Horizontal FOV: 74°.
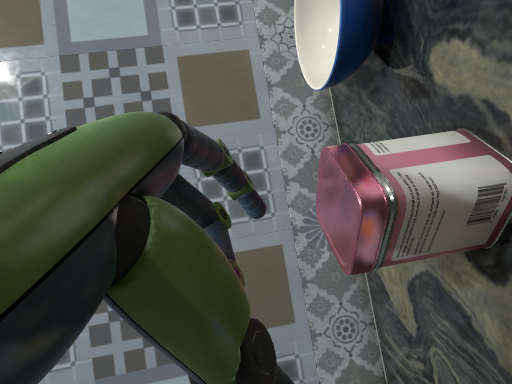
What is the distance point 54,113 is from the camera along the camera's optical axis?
0.483m

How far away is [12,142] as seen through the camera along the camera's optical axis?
0.472 m

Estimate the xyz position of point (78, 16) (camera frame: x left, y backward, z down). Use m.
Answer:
(0.261, -0.504, -0.258)

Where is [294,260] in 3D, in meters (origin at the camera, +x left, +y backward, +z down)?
(-0.055, -0.493, 0.099)

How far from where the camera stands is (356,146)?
24.9 centimetres

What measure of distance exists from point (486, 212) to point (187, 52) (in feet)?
1.459

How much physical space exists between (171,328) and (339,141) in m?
0.475

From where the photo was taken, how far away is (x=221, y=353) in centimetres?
9.1

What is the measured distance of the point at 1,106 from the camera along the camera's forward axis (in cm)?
47.7

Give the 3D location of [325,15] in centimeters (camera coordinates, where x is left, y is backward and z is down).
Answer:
(-8.6, -42.2, -21.8)

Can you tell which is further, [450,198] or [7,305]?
[450,198]

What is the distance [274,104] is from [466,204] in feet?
1.139

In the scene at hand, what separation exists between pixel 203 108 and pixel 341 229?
33.2cm

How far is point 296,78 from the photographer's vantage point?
527mm

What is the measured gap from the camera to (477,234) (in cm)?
24.1

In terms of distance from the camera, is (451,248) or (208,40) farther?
(208,40)

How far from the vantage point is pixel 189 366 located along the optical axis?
0.300ft

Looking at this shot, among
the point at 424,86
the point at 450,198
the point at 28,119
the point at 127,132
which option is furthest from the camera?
the point at 28,119

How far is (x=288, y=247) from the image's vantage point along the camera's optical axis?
49.4 centimetres

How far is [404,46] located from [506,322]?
25.3cm

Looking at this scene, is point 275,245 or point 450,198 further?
point 275,245

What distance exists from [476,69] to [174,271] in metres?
0.269

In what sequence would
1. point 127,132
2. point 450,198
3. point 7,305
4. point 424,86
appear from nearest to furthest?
point 7,305 → point 127,132 → point 450,198 → point 424,86
